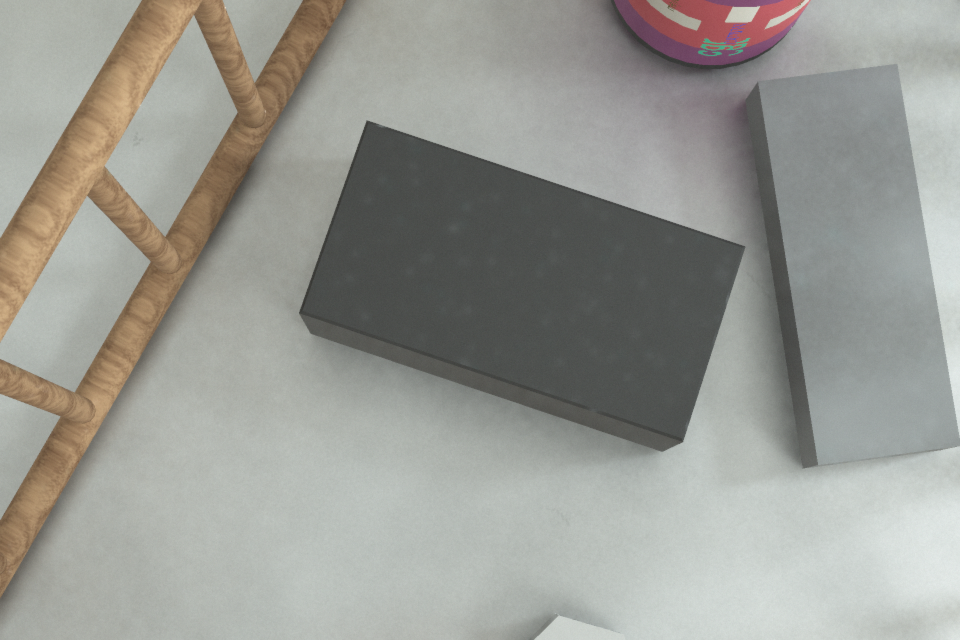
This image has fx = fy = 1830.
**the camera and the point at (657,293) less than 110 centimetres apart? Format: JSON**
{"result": true}

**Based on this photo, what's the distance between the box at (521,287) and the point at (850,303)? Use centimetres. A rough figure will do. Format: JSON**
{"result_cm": 10}

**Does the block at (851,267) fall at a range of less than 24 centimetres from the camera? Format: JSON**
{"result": false}

